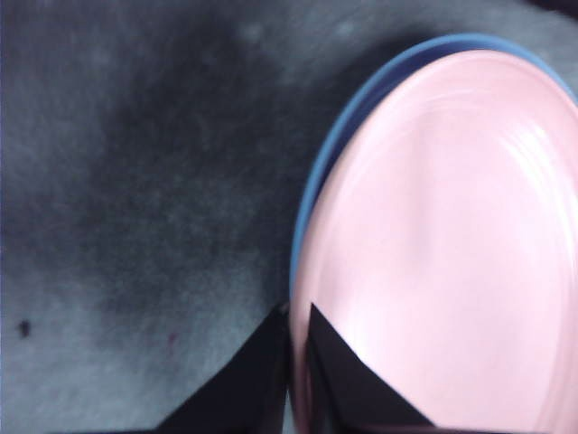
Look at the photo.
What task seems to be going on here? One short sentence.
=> The robot seems to be handling a pink plate that overlaps a blue one, either picking it up or placing it.
How far does the point at (x=470, y=33) lie from the point of view of this shot (centimeters)? Format: JSON
=> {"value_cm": 21.4}
Work out how far the point at (x=368, y=311) is from the pink plate at pixel (x=442, y=262). In centimeters, please. Format: JSON
=> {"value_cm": 5.0}
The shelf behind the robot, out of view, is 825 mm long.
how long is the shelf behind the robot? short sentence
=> The shelf behind the robot is 825 mm long.
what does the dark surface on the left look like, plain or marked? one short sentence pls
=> It's mottled, with uneven lighter patches and specks over a dark background.
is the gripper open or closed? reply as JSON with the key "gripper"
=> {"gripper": "closed"}
